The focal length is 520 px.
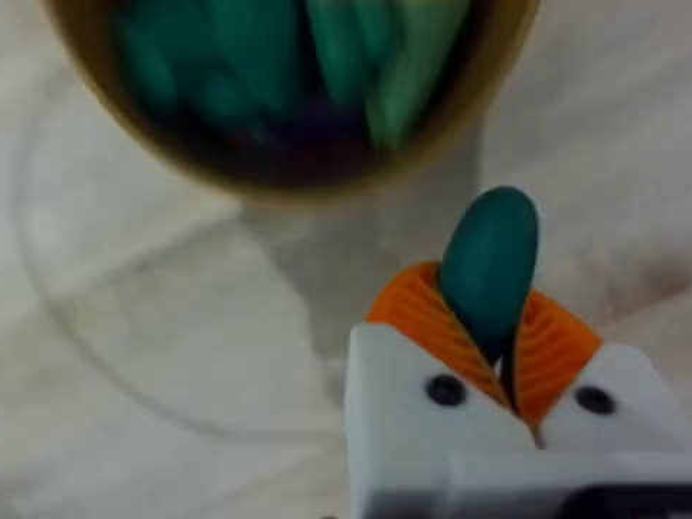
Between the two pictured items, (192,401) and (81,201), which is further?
(192,401)

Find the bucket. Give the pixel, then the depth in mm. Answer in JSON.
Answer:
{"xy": [296, 100], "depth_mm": 163}

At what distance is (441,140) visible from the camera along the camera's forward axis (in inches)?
6.09

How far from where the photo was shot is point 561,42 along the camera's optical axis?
238mm

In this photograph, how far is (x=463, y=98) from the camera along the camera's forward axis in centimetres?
16.5

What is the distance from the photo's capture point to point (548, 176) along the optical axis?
0.26 meters

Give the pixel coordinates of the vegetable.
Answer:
(488,265)

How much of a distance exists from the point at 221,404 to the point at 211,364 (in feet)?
0.08

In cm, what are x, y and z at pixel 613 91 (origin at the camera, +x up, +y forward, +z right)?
(7.7, 24.5, 12.3)

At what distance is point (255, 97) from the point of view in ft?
0.52

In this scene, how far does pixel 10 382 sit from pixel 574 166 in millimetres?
318

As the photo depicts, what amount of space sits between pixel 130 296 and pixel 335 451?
142 mm

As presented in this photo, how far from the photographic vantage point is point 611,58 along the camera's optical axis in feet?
0.79

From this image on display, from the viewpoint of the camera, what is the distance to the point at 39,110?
0.804 ft

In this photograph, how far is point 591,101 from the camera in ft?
0.81

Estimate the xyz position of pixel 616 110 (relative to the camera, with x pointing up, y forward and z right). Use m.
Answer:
(0.069, 0.248, 0.126)

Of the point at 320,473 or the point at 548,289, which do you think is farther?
the point at 320,473

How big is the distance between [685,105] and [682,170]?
3.0cm
